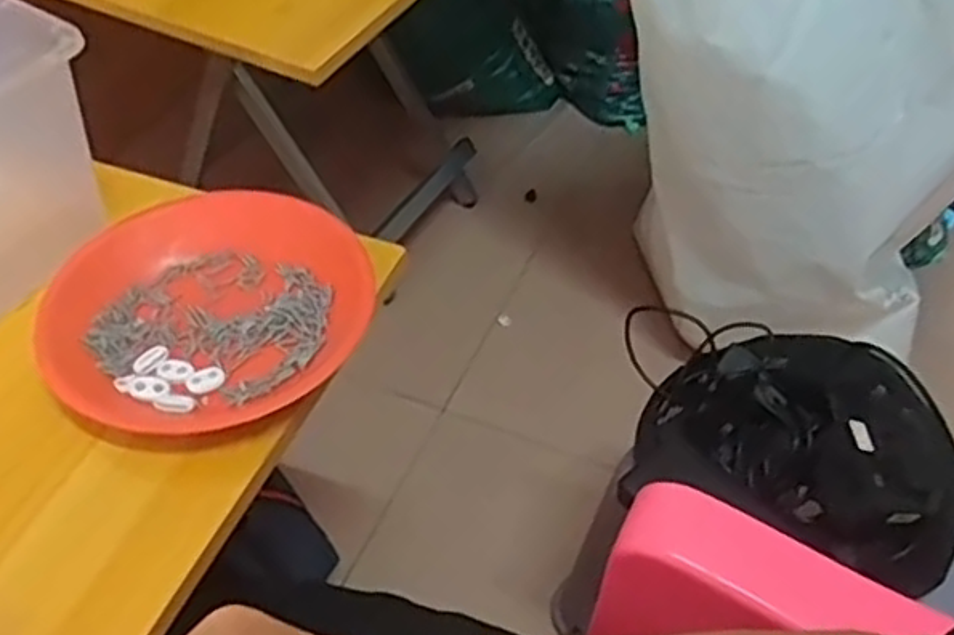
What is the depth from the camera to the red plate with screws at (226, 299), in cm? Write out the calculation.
Edge pixels: (35, 313), (375, 313)
Actual span across the view ≈ 21.0 cm
Apparent span = 375 - 35 = 340 px
Focal length ≈ 940 px
Distance = focal length × actual span / apparent span = 940 × 21.0 / 340 = 58.1 cm
